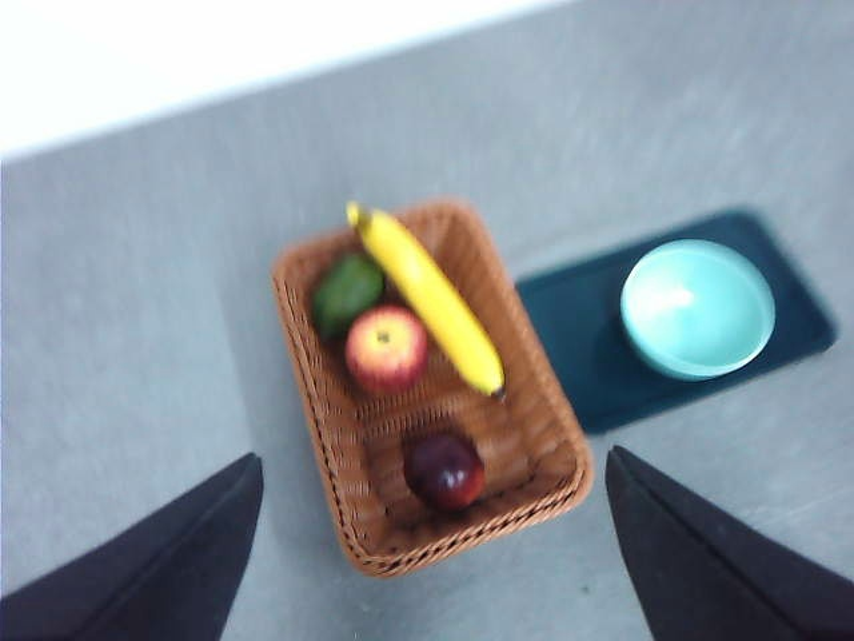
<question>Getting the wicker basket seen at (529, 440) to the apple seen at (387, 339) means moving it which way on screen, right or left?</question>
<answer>left</answer>
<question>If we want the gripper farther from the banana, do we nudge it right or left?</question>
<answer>right</answer>
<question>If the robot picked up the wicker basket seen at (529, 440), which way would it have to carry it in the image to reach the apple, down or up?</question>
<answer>up</answer>
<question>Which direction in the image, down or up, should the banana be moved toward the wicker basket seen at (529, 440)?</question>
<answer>down</answer>
